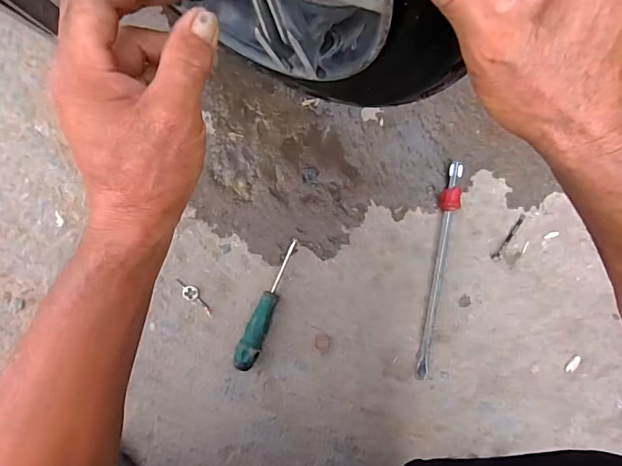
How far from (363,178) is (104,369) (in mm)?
380

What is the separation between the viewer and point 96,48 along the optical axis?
0.688ft

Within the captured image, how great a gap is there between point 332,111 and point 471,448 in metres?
0.46

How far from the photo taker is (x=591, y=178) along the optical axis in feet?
0.65

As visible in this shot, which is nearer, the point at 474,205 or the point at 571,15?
the point at 571,15

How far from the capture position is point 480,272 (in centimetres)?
55.0

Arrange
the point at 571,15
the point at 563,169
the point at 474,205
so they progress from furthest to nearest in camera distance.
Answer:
the point at 474,205 > the point at 563,169 > the point at 571,15

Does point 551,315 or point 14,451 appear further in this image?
point 551,315

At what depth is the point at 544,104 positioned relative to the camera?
0.19 meters

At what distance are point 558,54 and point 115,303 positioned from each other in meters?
0.24

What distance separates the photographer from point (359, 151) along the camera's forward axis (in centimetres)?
54.4

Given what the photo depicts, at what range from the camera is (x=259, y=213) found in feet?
1.78

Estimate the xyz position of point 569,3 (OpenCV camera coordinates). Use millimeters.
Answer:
(104, -93, 172)

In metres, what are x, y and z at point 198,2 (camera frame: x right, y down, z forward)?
(-0.098, -0.201, 0.379)

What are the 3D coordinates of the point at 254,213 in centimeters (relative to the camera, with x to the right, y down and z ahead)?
(-7.0, -2.4, 54.3)

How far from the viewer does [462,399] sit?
0.54 m

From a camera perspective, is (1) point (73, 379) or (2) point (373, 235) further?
(2) point (373, 235)

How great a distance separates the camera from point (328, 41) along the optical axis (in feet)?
1.09

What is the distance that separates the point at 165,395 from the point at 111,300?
13.78 inches

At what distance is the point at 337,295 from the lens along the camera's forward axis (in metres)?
0.54

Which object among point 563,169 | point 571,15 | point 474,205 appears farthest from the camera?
point 474,205

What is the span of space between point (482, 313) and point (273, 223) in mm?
289

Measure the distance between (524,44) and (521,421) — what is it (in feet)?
1.71
